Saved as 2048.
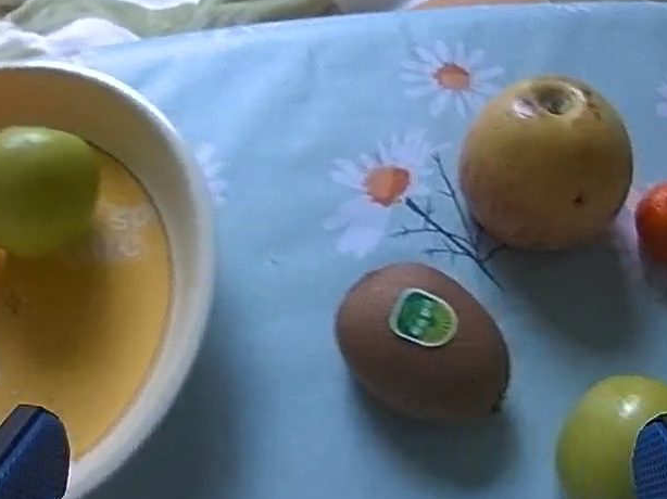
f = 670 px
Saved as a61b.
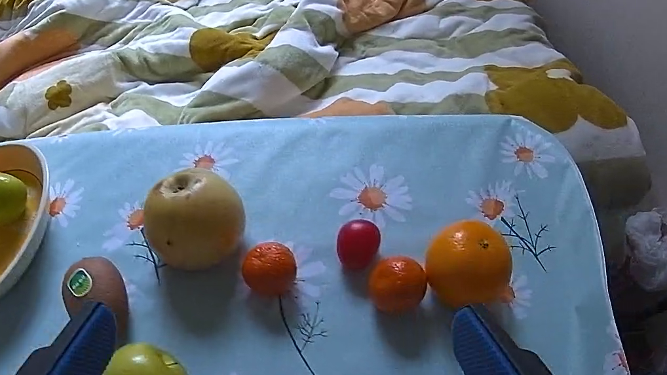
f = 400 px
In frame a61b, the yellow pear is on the left.
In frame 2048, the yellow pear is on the right.
